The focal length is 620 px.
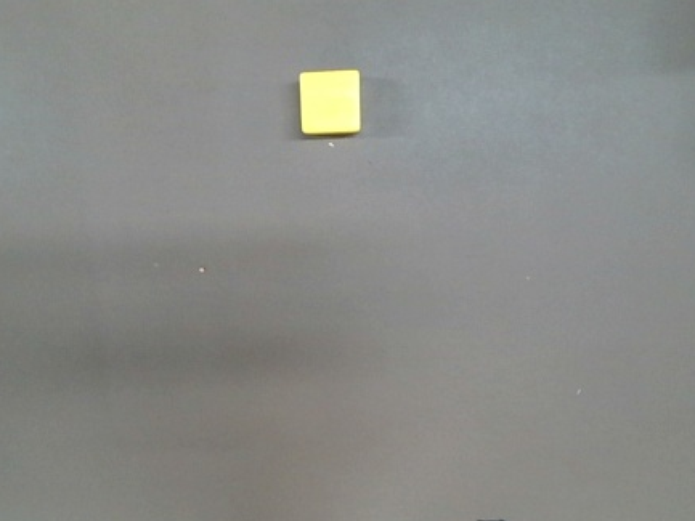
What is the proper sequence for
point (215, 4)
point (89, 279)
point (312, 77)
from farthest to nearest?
point (89, 279), point (215, 4), point (312, 77)

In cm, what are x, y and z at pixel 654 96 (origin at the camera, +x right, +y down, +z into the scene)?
(27.2, -14.4, 56.6)

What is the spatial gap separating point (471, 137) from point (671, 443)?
1.211 ft

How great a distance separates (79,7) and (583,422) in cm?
62.1

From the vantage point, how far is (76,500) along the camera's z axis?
65.2 centimetres

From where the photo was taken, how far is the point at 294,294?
60.6 centimetres

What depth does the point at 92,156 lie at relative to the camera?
0.591m

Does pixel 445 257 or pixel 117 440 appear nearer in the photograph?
pixel 445 257

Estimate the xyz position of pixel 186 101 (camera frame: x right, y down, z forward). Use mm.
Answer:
(-148, -145, 581)

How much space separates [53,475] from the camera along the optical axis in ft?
2.128

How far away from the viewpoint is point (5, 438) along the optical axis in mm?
643

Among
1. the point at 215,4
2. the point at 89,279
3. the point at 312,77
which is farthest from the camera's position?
the point at 89,279

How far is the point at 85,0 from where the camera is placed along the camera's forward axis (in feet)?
1.866

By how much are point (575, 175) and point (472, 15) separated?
0.557 ft

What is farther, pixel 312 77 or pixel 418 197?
pixel 418 197

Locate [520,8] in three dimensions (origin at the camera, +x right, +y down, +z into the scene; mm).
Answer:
(150, -218, 558)

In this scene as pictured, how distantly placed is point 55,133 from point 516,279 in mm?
458

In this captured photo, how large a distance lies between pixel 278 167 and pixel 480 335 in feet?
0.830

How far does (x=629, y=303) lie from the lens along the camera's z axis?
59.7 centimetres

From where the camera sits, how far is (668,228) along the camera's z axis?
58.4 cm

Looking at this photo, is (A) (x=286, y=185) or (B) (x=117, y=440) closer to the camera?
(A) (x=286, y=185)

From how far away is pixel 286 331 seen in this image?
24.11 inches

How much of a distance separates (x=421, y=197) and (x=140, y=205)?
268 mm
